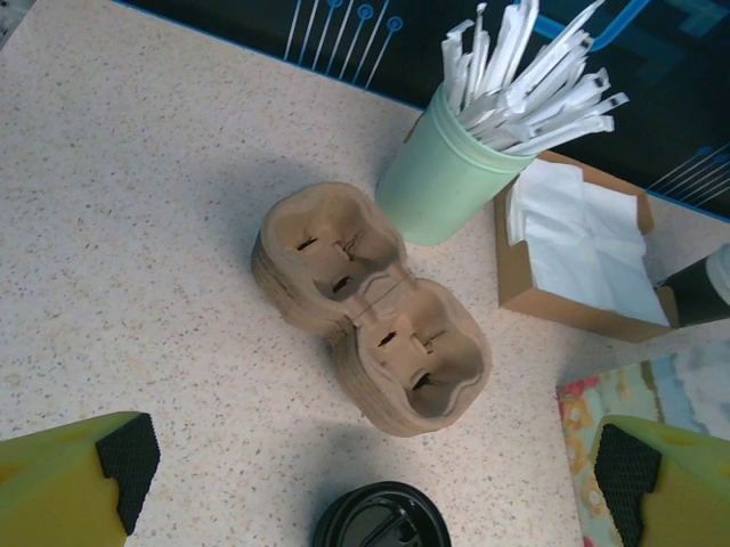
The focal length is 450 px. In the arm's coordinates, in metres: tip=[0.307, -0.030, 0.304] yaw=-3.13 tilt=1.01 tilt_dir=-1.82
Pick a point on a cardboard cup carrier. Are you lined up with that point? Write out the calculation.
Cardboard cup carrier: at (371, 308)
Where the gripper would land if lowered straight down: (227, 484)
Error right in the picture ≈ 0.080 m
Error up in the picture ≈ 0.121 m
Picture right, in the arm's axes = (cos(yaw), sin(yaw)) = (cos(-3.13), sin(-3.13)) = (-1.000, -0.012)
Picture up, in the arm's axes = (-sin(yaw), cos(yaw)) = (0.012, -1.000)
Move = error right * picture right + error up * picture up = 0.080 * (-1.000, -0.012) + 0.121 * (0.012, -1.000) = (-0.079, -0.122) m
New position = tip + move = (0.307, -0.030) + (-0.079, -0.122) = (0.228, -0.152) m
Length of the move = sqrt((-0.079)^2 + (-0.122)^2) = 0.145 m
Lined up (within 0.02 m)? 0.145 >= 0.02, so no
